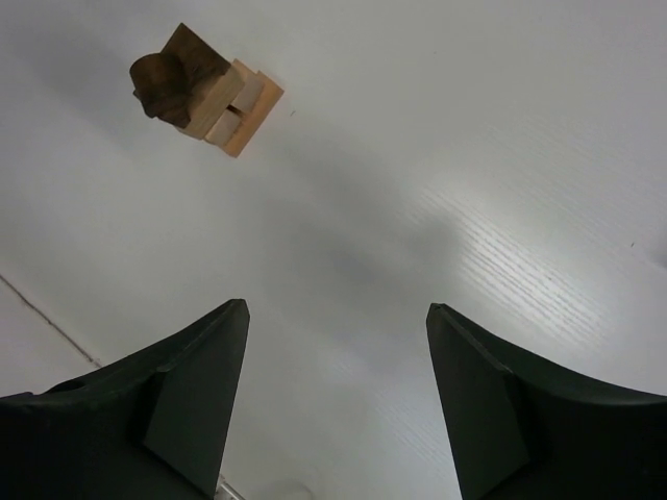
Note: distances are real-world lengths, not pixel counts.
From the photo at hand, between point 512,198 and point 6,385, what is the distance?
553mm

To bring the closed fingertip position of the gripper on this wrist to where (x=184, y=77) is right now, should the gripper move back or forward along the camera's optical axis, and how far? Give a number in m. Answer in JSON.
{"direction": "forward", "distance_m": 0.125}

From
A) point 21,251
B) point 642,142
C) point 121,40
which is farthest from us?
point 21,251

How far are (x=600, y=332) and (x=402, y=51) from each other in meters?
0.277

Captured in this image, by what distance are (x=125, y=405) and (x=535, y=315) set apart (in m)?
0.323

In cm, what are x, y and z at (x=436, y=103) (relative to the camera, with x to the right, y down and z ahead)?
(7.8, -12.4, 33.5)

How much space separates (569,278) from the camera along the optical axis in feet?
1.054

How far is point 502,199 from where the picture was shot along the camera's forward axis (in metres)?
0.328

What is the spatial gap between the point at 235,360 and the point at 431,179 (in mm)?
246

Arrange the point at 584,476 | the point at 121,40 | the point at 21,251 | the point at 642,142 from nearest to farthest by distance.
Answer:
the point at 584,476 → the point at 642,142 → the point at 121,40 → the point at 21,251

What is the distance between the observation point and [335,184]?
1.173 ft

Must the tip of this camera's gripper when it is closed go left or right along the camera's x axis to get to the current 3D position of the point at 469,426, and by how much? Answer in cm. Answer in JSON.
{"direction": "right", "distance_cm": 3.7}

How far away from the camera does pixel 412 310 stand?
1.147 ft

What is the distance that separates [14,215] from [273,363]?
1.076 ft

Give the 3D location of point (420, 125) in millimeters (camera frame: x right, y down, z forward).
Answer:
(66, -107, 339)

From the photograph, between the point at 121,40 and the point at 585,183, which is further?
the point at 121,40

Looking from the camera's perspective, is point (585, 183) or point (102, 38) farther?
point (102, 38)

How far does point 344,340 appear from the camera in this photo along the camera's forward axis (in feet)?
1.195

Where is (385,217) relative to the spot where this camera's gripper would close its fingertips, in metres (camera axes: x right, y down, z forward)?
(0.040, -0.054, 0.201)

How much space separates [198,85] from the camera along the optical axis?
0.283m

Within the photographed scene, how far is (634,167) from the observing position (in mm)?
307

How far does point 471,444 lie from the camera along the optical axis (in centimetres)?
10.7

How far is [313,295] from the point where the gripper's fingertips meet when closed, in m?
0.221

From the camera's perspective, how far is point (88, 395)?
0.068 meters

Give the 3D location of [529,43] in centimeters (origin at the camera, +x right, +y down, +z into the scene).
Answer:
(14.8, -16.6, 31.7)

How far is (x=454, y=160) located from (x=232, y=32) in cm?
23.1
